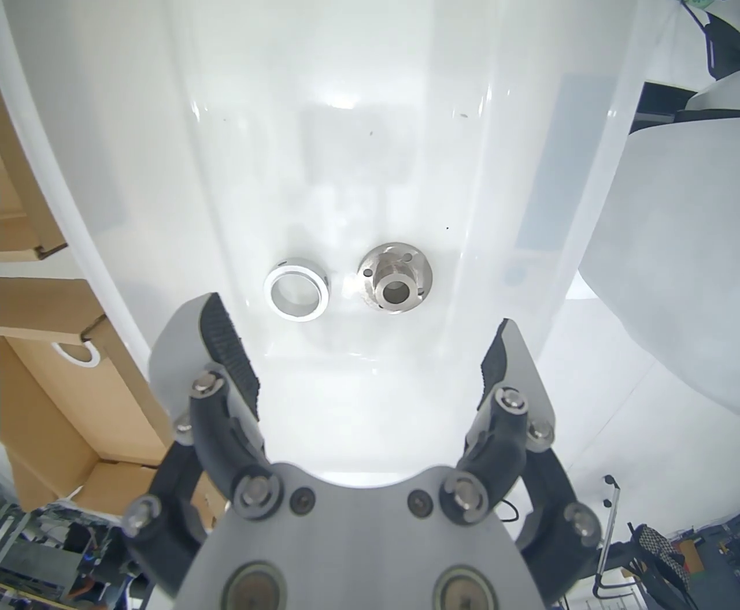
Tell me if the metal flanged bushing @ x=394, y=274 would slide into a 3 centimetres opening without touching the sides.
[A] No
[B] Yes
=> [A] No
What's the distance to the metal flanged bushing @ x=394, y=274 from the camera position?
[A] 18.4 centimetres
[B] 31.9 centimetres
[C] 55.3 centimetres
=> [A] 18.4 centimetres
